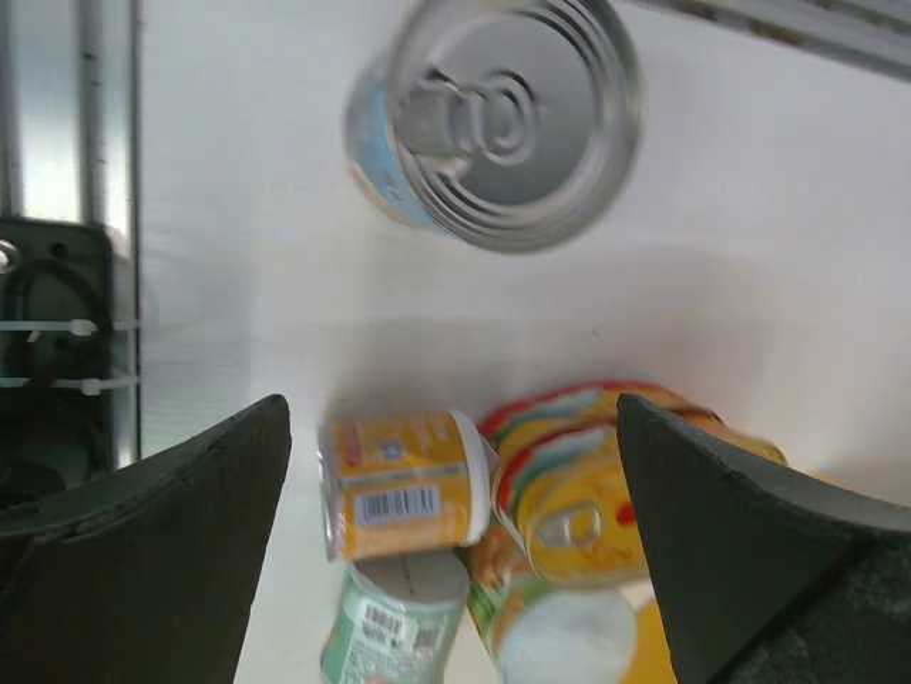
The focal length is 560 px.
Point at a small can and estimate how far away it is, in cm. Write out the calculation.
Position in the image: (403, 602)
Opposite edges: (336, 617), (460, 617)
Apparent size = 460 − 336 = 124 px
True size ≈ 6.2 cm
Distance from the camera = focal length × true size ÷ apparent size = 560 × 6.2 ÷ 124 = 28.0 cm
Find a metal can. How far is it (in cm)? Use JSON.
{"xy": [491, 128], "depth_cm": 17.1}
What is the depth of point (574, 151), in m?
0.180
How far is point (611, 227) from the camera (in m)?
0.314
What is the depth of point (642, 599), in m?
0.392
